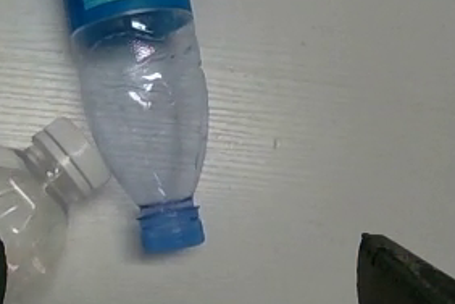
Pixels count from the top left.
To push the blue cap at column 171, row 225 toward the white cap at column 60, row 141, should I put my hand on the right or left side of the blue cap at column 171, row 225, as seen from the camera?
A. right
B. left
A

After mirroring the image top-to-bottom, is the white cap at column 60, row 141 on the left or right side?
A. left
B. right
A

If you index the photo as a matrix with rows counted from the top, does the blue cap at column 171, row 225 sit in an earlier row than the white cap at column 60, row 141?
A. yes
B. no
B

